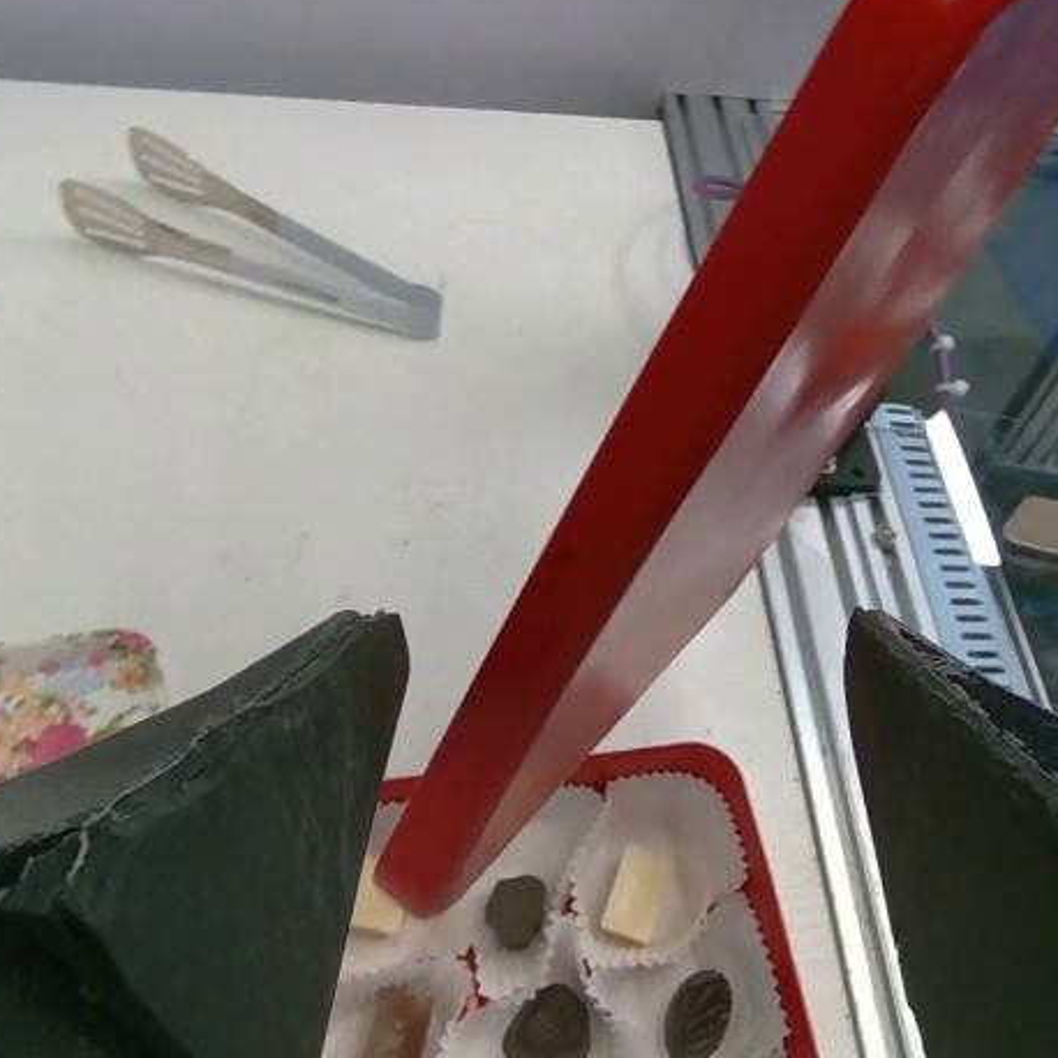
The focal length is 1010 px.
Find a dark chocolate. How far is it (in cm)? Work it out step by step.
Pixel: (516, 906)
Opposite edges: (516, 876), (516, 950)
Apparent size = 950 - 876 = 74 px
Real size ≈ 2.8 cm
Depth = focal length × real size / apparent size = 1010 × 2.8 / 74 = 38.2 cm
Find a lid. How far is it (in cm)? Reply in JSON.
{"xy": [918, 128], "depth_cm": 11.0}
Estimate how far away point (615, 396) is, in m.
0.60
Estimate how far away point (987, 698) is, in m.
0.11
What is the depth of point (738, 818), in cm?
41.8
